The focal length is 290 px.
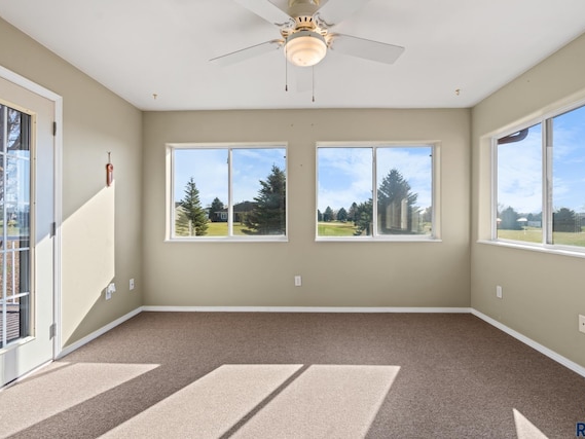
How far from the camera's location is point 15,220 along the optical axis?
220 centimetres

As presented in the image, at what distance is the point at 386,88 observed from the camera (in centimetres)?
308

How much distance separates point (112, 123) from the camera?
3196mm

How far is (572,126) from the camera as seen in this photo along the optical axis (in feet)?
8.01

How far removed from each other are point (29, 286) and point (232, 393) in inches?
70.1

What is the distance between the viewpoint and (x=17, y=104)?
2156 mm

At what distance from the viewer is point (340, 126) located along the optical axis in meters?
3.68

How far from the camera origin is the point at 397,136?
3.66 m

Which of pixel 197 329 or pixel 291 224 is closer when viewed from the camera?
pixel 197 329

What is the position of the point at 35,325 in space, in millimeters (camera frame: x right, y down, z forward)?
(-2007, 827, 2315)

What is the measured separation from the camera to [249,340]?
285 cm

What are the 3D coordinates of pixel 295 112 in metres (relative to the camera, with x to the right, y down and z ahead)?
(0.04, -1.34, 3.70)

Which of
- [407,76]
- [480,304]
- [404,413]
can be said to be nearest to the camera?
[404,413]

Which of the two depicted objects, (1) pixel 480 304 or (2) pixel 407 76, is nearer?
(2) pixel 407 76

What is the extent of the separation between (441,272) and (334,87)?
2.53 metres

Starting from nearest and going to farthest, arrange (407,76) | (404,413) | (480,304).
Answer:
1. (404,413)
2. (407,76)
3. (480,304)

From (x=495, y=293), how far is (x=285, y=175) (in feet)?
9.02

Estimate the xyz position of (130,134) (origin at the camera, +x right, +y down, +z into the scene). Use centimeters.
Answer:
(-193, -102, 351)

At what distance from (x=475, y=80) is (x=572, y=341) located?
244 centimetres

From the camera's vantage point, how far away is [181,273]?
376 centimetres

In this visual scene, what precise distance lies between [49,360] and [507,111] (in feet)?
15.7

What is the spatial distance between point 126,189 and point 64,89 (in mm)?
1194

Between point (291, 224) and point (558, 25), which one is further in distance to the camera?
point (291, 224)
